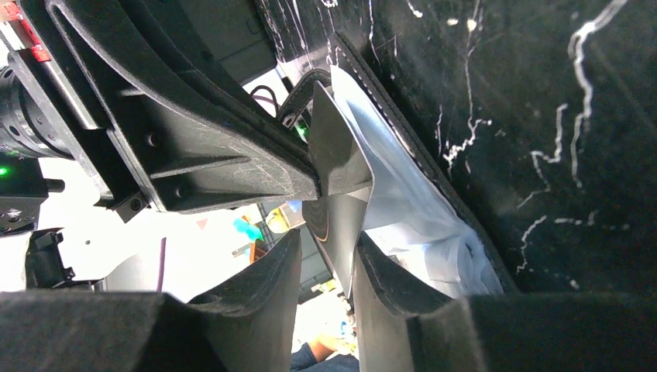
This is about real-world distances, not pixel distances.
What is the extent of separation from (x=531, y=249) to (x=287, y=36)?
24.1cm

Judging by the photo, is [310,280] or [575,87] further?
[310,280]

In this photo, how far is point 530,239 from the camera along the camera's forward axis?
0.072 m

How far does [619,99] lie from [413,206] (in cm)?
6.9

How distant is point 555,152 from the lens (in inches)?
2.08

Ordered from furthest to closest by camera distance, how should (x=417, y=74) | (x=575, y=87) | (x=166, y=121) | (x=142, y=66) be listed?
(x=166, y=121) > (x=142, y=66) > (x=417, y=74) > (x=575, y=87)

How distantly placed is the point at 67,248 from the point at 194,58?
0.380m

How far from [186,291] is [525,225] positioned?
8.873 feet

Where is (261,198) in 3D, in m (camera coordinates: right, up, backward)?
(-0.032, -0.004, -0.161)

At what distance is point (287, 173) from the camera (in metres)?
0.148

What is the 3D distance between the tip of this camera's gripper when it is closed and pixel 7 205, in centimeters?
20.4

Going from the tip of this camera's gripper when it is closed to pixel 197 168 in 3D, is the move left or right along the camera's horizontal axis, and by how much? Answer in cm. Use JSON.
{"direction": "left", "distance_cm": 5.8}

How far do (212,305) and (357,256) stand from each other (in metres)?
0.057

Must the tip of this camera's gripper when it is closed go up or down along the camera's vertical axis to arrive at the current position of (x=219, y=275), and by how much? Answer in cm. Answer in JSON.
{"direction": "down", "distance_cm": 61.2}

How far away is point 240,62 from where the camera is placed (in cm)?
39.2

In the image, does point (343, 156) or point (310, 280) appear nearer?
point (343, 156)

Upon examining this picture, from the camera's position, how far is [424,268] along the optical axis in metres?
0.112

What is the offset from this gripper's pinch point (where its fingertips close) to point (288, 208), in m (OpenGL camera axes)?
(-0.102, -0.031, -0.719)

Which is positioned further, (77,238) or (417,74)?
(77,238)

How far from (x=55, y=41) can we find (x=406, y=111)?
0.410ft

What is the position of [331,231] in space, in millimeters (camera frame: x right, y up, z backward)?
(1, -19, -150)

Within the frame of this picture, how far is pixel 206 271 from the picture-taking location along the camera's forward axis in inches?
96.43

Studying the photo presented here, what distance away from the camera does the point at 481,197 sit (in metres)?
0.084

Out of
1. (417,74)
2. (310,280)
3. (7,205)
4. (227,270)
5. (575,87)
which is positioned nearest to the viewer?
(575,87)

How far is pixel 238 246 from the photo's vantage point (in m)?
2.460

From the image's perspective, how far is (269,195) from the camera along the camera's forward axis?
0.160 m

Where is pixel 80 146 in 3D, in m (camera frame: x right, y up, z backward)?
(-0.106, 0.019, -0.142)
